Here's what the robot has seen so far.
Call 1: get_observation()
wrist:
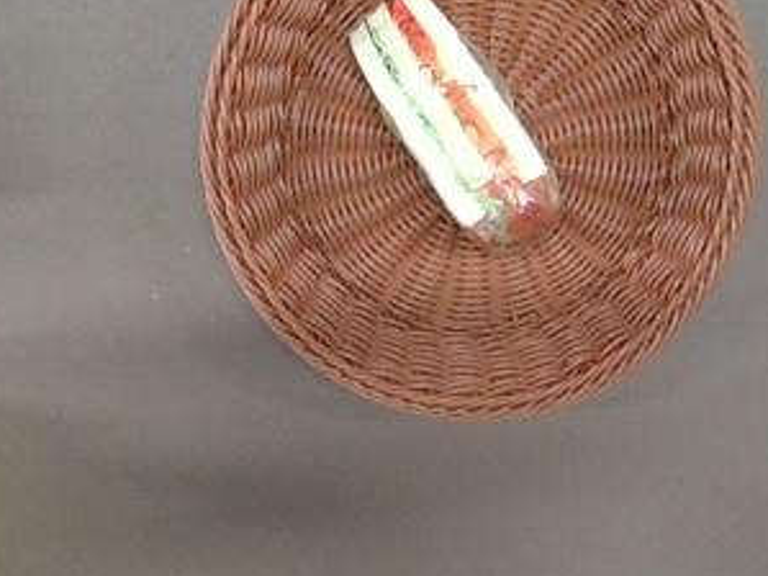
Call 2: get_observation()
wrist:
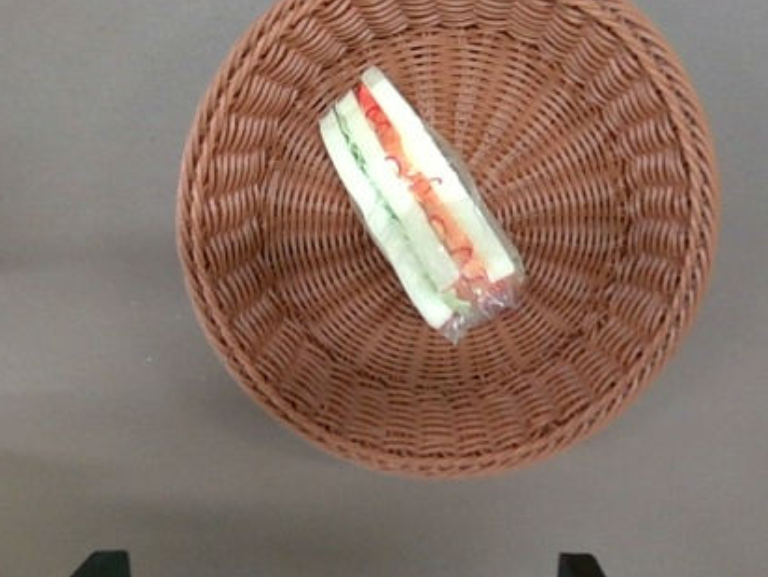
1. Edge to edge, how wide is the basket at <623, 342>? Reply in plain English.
I'd estimate 290 millimeters.
